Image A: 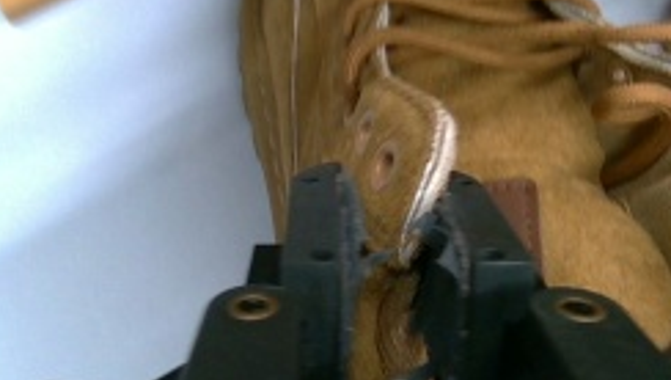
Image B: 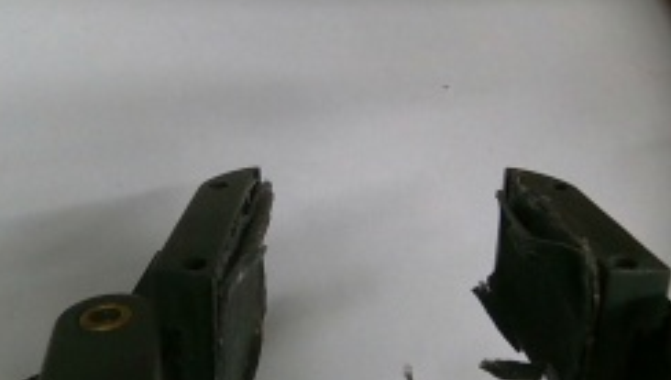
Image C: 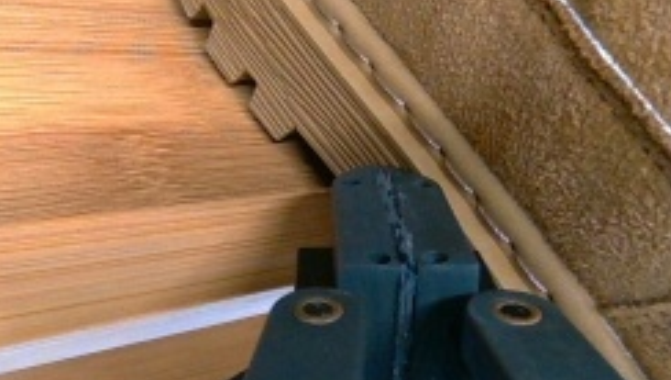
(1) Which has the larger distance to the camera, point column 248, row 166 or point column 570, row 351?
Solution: point column 248, row 166
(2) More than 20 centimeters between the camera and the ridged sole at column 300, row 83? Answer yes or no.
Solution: No
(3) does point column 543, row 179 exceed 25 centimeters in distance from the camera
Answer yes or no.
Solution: No
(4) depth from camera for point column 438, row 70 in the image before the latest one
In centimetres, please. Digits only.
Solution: 20.1
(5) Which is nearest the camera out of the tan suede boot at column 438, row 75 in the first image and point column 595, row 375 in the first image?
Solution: point column 595, row 375 in the first image
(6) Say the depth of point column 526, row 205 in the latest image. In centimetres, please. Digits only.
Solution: 10.2
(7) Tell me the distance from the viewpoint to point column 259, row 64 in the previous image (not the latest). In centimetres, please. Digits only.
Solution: 16.6
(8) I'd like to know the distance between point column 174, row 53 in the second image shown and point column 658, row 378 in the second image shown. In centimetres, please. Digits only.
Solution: 12.9
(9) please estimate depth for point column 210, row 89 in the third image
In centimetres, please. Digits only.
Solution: 12.2
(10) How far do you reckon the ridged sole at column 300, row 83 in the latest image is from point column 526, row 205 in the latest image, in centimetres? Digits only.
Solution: 4.9
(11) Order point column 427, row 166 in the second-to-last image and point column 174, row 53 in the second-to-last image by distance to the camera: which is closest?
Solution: point column 174, row 53 in the second-to-last image
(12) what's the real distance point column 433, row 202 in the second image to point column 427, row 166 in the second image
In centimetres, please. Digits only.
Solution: 1.2
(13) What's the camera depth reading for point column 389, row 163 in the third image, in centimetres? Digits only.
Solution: 11.3
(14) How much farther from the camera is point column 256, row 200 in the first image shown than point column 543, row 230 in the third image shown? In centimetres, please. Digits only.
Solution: 14.3
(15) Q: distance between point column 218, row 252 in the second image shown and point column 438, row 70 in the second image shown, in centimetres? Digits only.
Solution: 14.5
